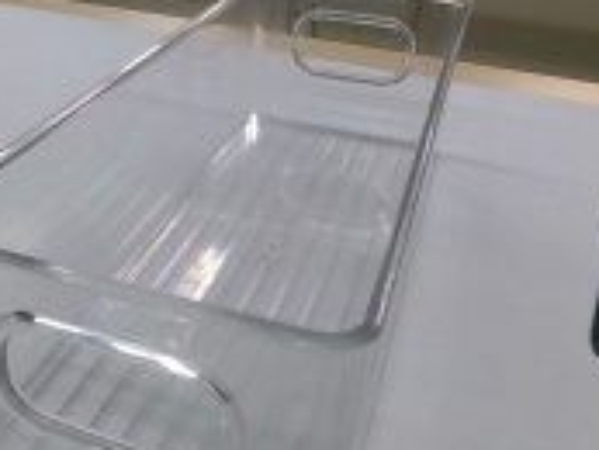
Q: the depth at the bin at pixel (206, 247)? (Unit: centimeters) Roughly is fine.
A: 28
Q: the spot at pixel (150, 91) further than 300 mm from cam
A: No
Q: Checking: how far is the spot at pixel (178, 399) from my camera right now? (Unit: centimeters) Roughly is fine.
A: 21
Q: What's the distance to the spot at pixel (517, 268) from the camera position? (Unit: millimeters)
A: 294
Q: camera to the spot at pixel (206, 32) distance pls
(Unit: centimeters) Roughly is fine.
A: 29
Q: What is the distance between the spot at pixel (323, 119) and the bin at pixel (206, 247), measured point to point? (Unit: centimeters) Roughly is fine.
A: 12
